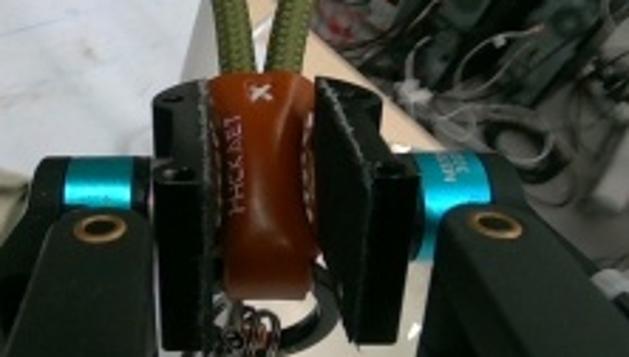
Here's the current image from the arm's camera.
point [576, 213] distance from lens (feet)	5
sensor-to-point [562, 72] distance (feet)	6
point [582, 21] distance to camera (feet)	5
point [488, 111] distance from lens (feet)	5
